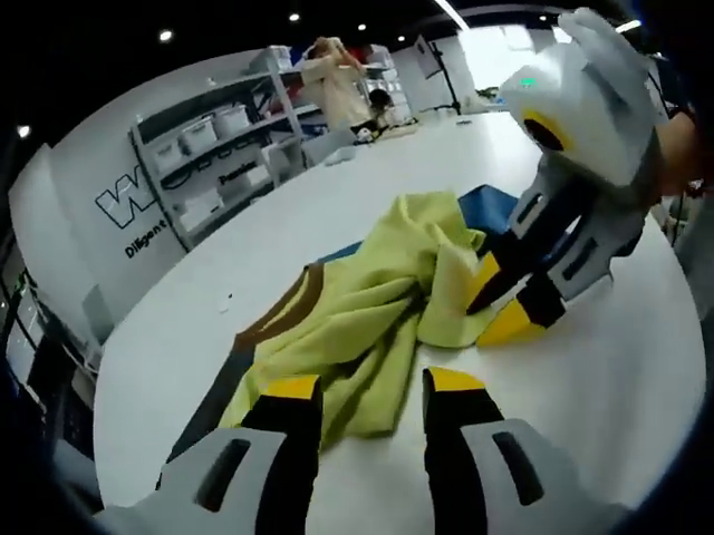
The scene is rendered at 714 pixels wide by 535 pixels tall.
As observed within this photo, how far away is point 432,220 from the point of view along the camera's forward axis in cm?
19.0

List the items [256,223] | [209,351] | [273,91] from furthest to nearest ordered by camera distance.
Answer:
1. [273,91]
2. [256,223]
3. [209,351]

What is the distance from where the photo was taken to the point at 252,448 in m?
0.047

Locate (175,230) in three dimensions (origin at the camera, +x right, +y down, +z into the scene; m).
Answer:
(-1.841, -0.367, 1.780)

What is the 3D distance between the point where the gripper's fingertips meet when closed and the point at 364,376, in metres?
0.025

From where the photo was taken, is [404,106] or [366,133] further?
[404,106]

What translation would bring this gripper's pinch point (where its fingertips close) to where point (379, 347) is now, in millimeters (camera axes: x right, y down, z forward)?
(15, 4, 32)

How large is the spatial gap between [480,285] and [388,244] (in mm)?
77

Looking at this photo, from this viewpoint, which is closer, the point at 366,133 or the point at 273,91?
the point at 366,133

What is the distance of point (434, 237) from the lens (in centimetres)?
16.8

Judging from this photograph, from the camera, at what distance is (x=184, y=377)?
20.2 cm

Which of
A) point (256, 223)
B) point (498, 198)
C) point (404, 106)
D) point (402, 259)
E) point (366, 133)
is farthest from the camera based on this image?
point (404, 106)

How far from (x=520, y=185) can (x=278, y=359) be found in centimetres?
39.1

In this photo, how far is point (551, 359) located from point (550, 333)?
21 mm

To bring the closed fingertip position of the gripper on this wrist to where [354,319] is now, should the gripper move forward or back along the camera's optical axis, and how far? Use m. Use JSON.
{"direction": "forward", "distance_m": 0.024}

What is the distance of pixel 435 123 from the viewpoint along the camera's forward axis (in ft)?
4.153

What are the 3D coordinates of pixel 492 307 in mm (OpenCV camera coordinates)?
(98, 30, 157)

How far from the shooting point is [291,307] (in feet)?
0.765

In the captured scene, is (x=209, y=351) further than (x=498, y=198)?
No

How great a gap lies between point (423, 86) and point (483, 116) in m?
3.449

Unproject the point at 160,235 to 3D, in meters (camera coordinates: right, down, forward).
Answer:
(-1.956, -0.306, 1.651)

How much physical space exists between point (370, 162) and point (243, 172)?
2.221 m

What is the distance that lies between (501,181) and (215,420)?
489 mm

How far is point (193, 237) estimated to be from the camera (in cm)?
152.3

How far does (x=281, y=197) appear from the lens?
0.750m

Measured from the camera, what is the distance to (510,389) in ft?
0.351

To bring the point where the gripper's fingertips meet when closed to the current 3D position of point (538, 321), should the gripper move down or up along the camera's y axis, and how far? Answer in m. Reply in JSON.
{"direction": "up", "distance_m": 0.021}
